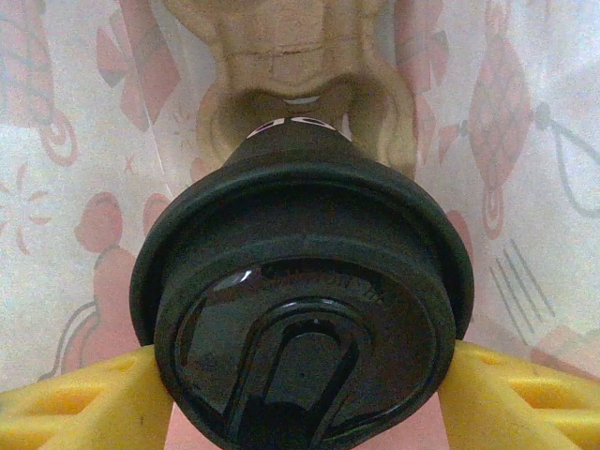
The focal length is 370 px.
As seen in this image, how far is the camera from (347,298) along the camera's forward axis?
7.7cm

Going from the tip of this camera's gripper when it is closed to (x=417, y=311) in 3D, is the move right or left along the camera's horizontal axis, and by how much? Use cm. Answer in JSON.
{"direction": "right", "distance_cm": 2.4}

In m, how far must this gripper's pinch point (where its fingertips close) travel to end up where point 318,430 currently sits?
0.018

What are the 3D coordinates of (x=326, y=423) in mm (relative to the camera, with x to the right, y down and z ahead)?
(6, 50, 93)

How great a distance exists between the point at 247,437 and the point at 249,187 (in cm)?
6.5

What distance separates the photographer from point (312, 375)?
0.085 metres

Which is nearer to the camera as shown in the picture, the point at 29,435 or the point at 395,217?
the point at 29,435

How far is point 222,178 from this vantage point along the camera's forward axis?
0.081 metres

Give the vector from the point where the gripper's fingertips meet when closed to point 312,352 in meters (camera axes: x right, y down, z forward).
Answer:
(0.001, -0.007, -0.012)

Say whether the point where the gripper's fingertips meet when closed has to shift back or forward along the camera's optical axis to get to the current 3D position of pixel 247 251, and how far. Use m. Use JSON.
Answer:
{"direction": "back", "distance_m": 0.022}

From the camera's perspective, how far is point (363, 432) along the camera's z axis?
0.317 ft

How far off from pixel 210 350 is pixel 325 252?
3.6cm

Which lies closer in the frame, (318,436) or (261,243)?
(261,243)

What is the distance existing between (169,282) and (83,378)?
0.081 ft

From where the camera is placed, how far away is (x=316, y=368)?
8.4 centimetres

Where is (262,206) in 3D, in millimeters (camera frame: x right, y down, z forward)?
(-8, -4, 81)

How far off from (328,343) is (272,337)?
0.041ft

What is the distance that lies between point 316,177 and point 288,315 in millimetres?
30

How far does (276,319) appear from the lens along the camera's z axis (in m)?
0.077

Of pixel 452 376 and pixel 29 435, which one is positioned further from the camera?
pixel 452 376

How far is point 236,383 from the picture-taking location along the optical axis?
0.087 metres

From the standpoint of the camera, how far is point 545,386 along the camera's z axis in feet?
0.233

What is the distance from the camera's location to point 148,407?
79mm

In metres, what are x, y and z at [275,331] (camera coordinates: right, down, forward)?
(-0.006, 0.023, 0.079)
